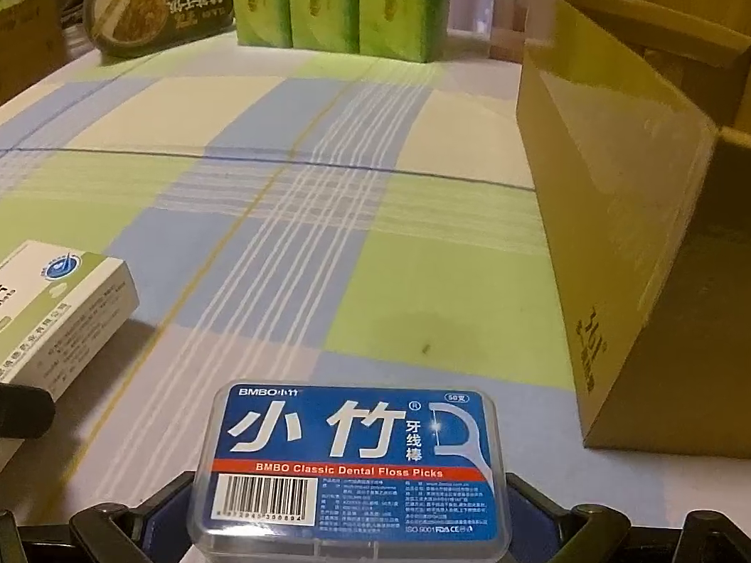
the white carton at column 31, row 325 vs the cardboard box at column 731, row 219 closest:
the cardboard box
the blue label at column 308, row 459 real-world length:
0.068 m
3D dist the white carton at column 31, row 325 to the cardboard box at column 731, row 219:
0.240 m
